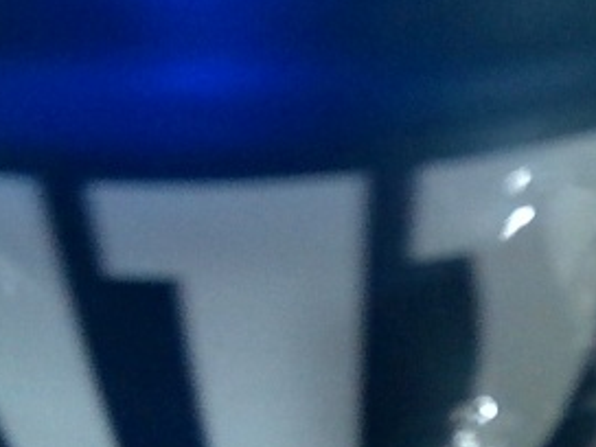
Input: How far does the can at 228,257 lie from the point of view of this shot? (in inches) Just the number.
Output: 4.2
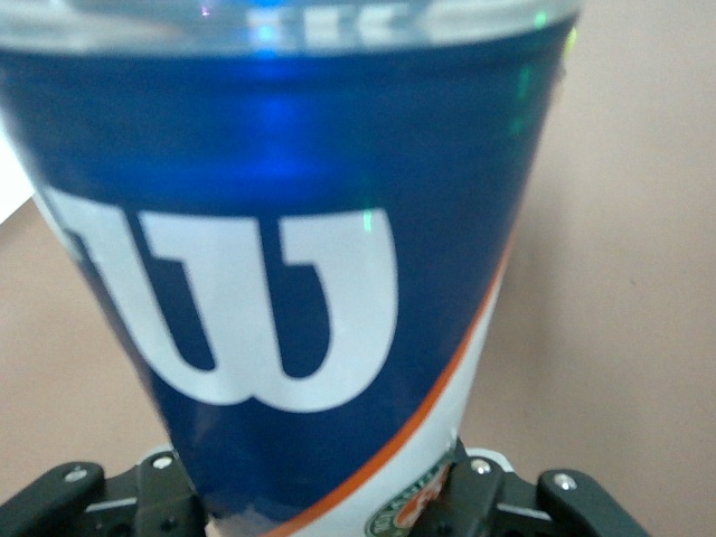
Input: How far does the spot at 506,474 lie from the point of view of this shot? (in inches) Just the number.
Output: 4.5
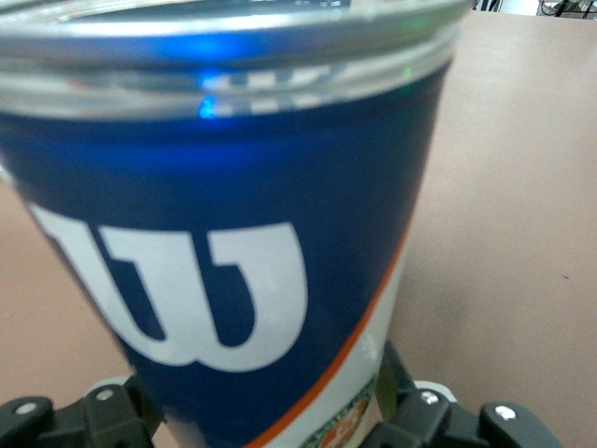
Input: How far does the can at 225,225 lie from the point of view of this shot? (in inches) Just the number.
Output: 3.3
